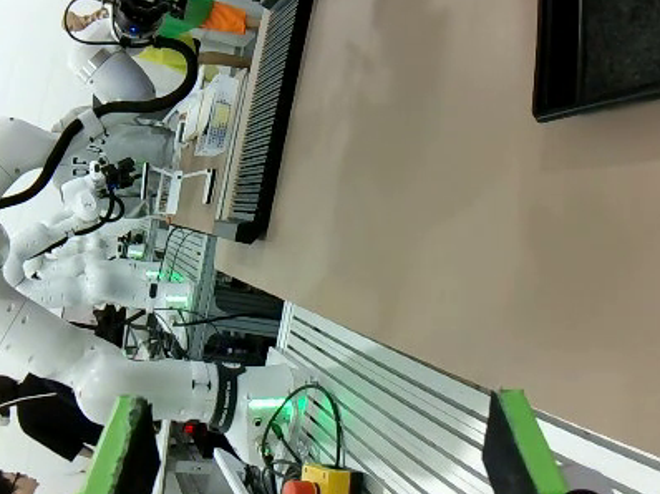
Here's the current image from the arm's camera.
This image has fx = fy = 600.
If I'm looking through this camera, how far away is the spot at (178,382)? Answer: It's about 99.7 centimetres away.
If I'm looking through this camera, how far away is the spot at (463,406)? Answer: It's about 65.8 centimetres away.
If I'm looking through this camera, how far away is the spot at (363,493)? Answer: It's about 80.9 centimetres away.
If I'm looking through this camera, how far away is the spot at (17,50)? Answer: It's about 457.9 centimetres away.
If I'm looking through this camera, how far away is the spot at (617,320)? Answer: It's about 31.4 centimetres away.
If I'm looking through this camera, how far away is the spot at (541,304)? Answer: It's about 37.5 centimetres away.
